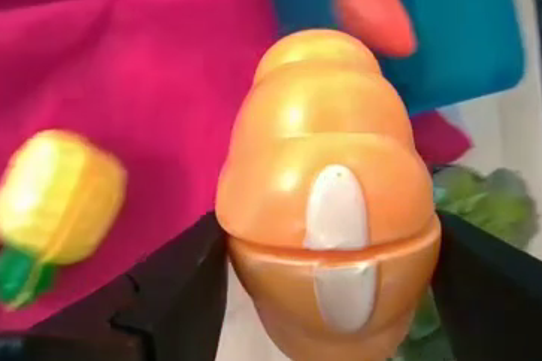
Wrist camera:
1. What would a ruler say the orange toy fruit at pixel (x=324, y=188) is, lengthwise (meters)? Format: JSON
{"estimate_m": 0.067}
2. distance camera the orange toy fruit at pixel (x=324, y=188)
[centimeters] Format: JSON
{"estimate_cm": 8.2}
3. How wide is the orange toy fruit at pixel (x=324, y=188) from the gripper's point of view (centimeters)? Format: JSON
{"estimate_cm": 3.9}
